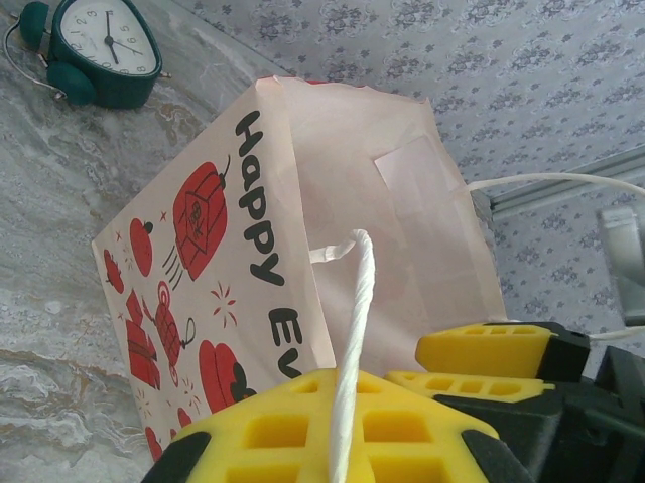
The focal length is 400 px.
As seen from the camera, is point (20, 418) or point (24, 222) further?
point (24, 222)

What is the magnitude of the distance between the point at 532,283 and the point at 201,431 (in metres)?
0.911

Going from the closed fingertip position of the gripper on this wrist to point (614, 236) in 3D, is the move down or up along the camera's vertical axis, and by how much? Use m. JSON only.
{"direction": "up", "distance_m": 0.037}

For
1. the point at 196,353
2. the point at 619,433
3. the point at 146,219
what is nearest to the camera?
the point at 619,433

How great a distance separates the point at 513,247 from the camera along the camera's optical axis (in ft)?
2.949

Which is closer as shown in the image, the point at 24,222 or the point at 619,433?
the point at 619,433

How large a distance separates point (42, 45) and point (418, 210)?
332mm

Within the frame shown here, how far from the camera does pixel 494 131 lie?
2.275 ft

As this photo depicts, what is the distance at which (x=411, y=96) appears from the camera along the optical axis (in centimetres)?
61.4

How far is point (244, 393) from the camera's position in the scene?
0.534 feet

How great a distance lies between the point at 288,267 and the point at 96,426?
266 mm

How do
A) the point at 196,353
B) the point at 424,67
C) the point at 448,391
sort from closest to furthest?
1. the point at 448,391
2. the point at 196,353
3. the point at 424,67

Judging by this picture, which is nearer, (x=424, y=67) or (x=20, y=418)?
(x=20, y=418)

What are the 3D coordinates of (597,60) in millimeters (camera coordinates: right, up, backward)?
(376, 253, -544)

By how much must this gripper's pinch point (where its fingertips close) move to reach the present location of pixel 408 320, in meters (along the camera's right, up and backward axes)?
(0.047, -0.012, -0.142)

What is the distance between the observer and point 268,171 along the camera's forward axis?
0.463 ft

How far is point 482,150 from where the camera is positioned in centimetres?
75.0

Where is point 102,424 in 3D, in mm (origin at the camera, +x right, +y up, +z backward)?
(-174, -141, -303)

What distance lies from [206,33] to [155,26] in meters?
0.062

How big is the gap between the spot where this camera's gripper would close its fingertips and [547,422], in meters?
0.070

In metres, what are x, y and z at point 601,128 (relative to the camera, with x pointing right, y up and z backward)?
(0.477, 0.198, -0.681)

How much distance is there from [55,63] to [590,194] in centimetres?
90.1

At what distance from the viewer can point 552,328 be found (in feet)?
0.627

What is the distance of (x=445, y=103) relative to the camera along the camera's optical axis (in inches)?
24.71

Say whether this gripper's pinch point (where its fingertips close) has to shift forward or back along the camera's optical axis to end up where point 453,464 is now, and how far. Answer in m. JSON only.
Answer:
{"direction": "back", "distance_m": 0.039}

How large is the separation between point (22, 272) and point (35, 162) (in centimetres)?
9.1

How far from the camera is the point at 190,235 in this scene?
18.5 centimetres
